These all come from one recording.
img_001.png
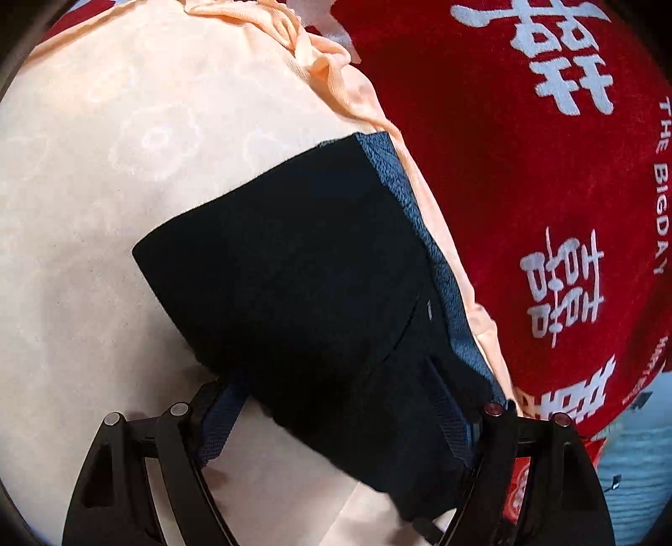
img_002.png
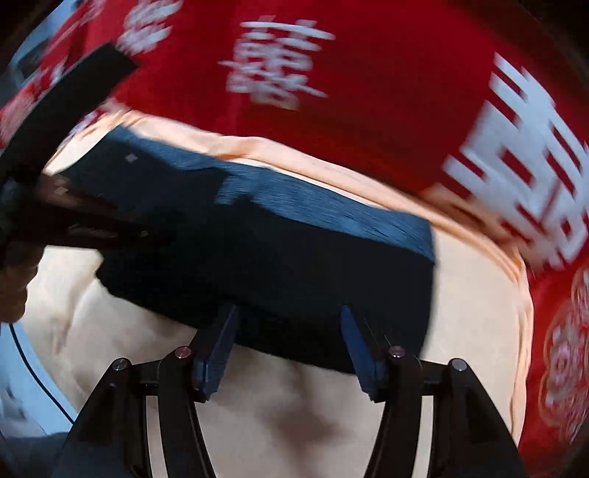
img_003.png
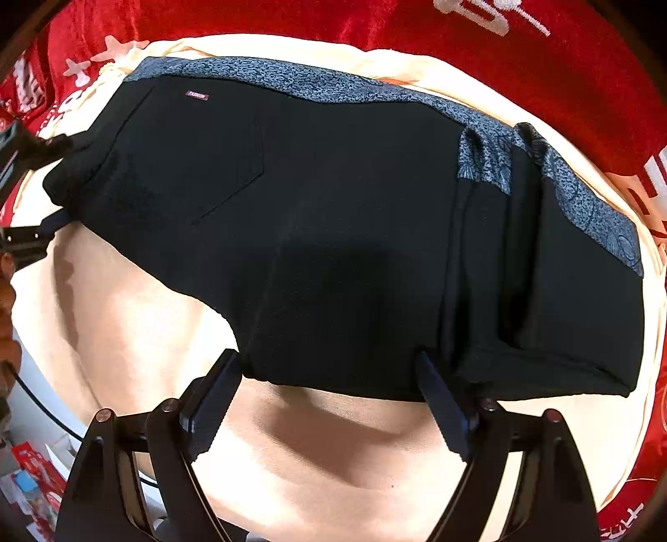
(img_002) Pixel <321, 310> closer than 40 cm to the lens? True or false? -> true
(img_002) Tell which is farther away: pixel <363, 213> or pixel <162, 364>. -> pixel <363, 213>
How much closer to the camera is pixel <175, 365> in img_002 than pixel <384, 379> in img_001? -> 10.4 cm
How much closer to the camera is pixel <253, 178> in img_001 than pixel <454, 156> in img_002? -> 10.1 cm
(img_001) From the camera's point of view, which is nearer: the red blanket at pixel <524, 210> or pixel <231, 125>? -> pixel <231, 125>
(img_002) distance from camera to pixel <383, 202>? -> 27.7 cm
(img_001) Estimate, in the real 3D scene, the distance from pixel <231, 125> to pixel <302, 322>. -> 11.6 cm
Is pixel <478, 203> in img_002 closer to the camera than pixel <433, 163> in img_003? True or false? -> false
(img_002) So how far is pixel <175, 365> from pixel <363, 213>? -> 22.7 cm
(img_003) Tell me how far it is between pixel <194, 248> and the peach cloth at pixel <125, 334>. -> 7.5 cm
